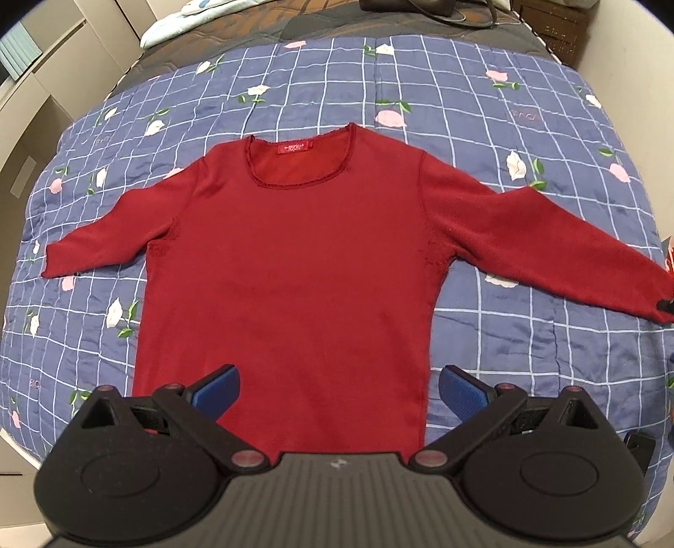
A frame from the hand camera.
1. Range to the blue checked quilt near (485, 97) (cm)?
43.1
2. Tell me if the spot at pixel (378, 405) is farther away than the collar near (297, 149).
nope
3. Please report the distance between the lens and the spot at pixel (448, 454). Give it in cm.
6.0
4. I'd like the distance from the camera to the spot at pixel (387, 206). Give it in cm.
38.3
